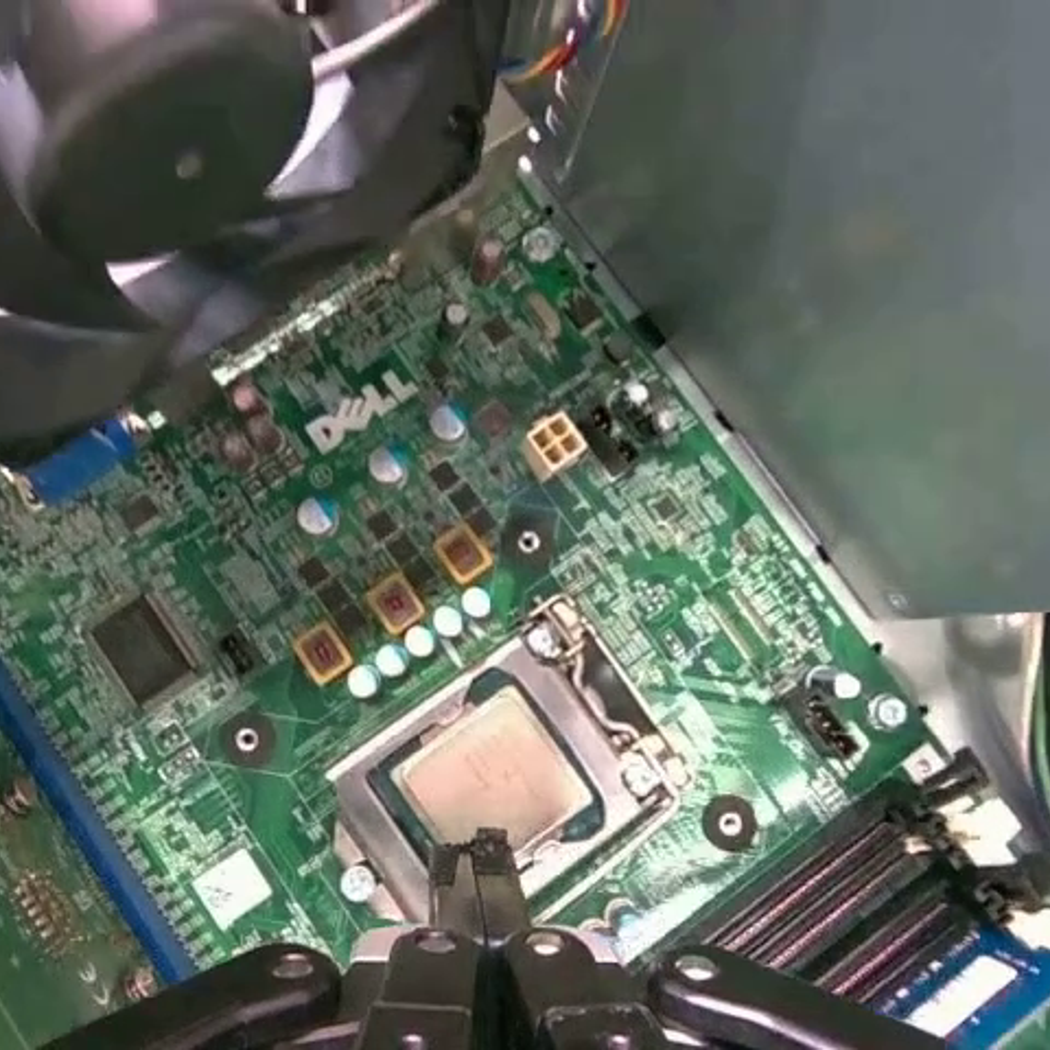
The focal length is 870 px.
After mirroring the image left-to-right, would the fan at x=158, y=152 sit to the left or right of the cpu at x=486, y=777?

right

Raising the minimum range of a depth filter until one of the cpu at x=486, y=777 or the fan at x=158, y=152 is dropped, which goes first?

the fan

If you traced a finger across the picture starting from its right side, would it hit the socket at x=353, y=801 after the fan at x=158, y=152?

no

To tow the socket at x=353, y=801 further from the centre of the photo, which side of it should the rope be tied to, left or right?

left

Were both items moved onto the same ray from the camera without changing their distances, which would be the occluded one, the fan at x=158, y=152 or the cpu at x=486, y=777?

the cpu

